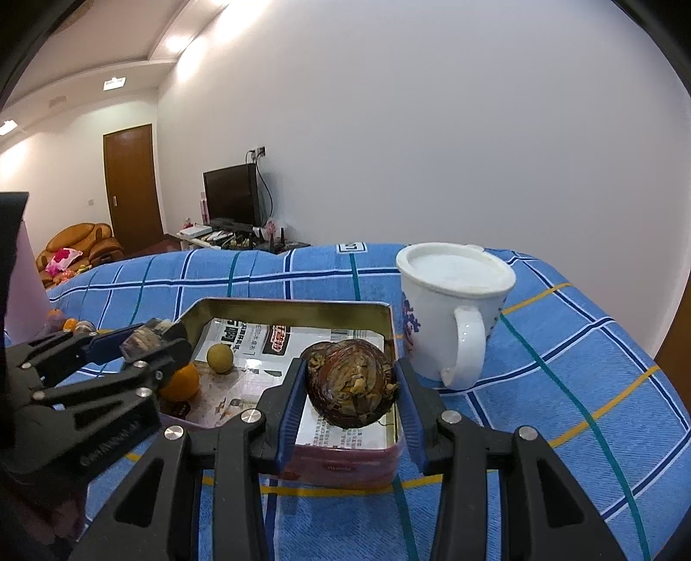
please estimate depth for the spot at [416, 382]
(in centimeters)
9.9 cm
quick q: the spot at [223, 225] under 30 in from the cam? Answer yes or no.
no
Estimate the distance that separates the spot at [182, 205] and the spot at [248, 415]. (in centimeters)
363.8 cm
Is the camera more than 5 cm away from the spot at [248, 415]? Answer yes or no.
yes
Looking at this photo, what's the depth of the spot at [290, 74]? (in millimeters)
1176 mm
